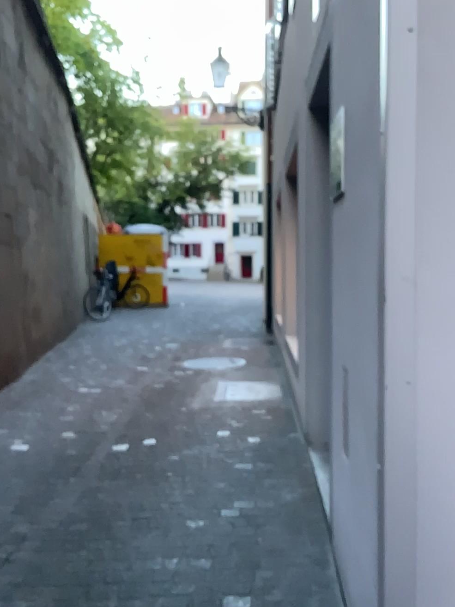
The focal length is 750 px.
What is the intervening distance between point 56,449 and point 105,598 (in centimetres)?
191

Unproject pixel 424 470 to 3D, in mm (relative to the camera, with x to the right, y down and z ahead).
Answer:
(468, 396, 1786)

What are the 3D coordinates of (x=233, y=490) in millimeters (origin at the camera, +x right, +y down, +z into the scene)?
(31, 940, 3788)

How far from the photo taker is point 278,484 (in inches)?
153

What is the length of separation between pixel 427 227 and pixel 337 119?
2.53 ft

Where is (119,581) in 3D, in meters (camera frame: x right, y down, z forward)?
(-0.41, 1.06, 2.89)

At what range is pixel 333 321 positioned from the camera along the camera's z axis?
2.58 meters

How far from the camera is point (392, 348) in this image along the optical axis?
1770mm

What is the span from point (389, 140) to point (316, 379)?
7.74ft

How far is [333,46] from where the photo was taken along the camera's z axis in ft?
7.71

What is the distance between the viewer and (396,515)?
5.91ft

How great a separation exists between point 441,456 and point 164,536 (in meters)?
1.81

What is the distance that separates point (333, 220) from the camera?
101 inches

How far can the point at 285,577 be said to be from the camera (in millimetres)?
2841

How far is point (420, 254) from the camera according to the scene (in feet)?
5.80

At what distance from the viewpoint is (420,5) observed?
5.67 feet
